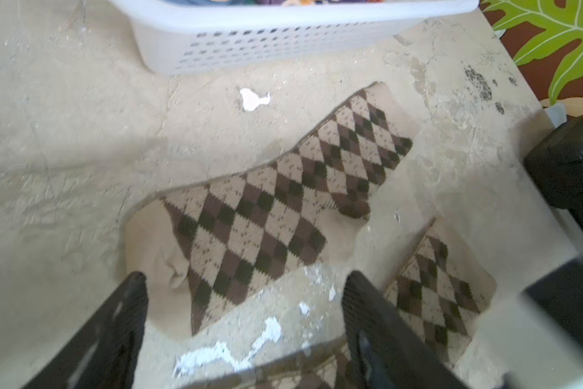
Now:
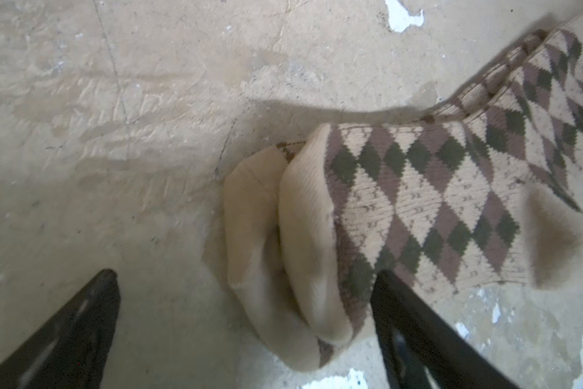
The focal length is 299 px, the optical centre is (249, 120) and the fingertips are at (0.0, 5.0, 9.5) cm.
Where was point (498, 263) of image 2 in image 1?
[311, 262]
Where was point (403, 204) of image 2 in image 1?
[234, 241]
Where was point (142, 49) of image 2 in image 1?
[65, 151]
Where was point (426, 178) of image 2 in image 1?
[251, 221]
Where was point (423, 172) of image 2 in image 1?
[250, 217]
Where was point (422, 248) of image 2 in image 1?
[254, 265]
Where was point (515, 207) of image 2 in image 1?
[321, 225]
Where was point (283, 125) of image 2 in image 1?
[165, 184]
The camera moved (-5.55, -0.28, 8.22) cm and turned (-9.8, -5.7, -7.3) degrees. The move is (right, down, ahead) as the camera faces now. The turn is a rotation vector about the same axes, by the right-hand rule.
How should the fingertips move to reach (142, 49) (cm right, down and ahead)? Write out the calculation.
Same point in image 1: (65, 151)
Lens distortion: small
With the camera's turn undone = (65, 151) rotated by (9.8, 5.7, 7.3) degrees = (104, 79)
Shift in x = 104 - 142 = -38 px
Pixels from centre = 104 - 249 = -145 px
Depth = (focal length * move right - pixels from centre * move ahead) / shift = (299 * (-5.55) - (-145) * 8.22) / (-38) = (-1659.45 - (-1191.9)) / (-38) = -467.55 / (-38) = 12.3 cm
Right of the camera ≈ -4.4 cm
Down from the camera ≈ -2.7 cm
From the fingertips = (right, down, depth) - fingertips = (-4.4, -2.7, 12.3) - (0.0, 5.0, 9.5) = (-4.4, -7.7, 2.8) cm
Between the fingers? no
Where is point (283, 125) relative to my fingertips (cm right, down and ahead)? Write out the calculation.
Same point in image 1: (165, 184)
Lens distortion: small
With the camera's turn undone = (165, 184) rotated by (9.8, 5.7, 7.3) degrees = (194, 122)
Shift in x = 194 - 283 = -89 px
Pixels from centre = 194 - 249 = -55 px
Depth = (focal length * move right - pixels from centre * move ahead) / shift = (299 * (-5.55) - (-55) * 8.22) / (-89) = (-1659.45 - (-452.1)) / (-89) = -1207.35 / (-89) = 13.6 cm
Right of the camera = (x - centre x) * depth / focal length = (283 - 249) * 13.6 / 299 = 1.5 cm
Down from the camera = (y - centre y) * depth / focal length = (125 - 120) * 13.6 / 299 = 0.2 cm
From the fingertips = (right, down, depth) - fingertips = (1.5, 0.2, 13.6) - (0.0, 5.0, 9.5) = (1.5, -4.8, 4.1) cm
Between the fingers? no
